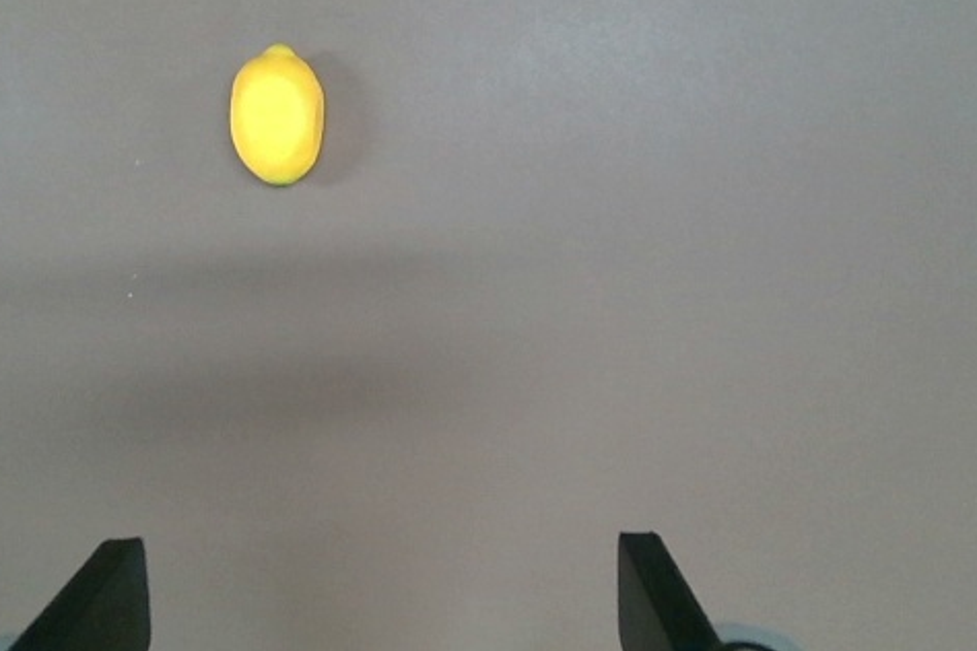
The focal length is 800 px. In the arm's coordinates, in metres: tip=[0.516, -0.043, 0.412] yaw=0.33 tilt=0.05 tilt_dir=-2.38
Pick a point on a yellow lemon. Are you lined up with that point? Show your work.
Yellow lemon: pixel (277, 99)
Where the gripper would land: (443, 260)
Gap right in the picture ≈ -0.105 m
Gap up in the picture ≈ 0.113 m
Picture right, in the arm's axes = (cos(yaw), sin(yaw)) = (cos(0.33), sin(0.33)) = (0.946, 0.324)
Picture up, in the arm's axes = (-sin(yaw), cos(yaw)) = (-0.324, 0.946)
Move = gap right × picture right + gap up × picture up = -0.105 × (0.946, 0.324) + 0.113 × (-0.324, 0.946) = (-0.136, 0.073) m
New position = tip + move = (0.516, -0.043) + (-0.136, 0.073) = (0.380, 0.030) m
Distance to move = √((-0.136)² + 0.073²) = 0.154 m
Lined up (within 0.02 m)? 0.154 ≥ 0.02, so no
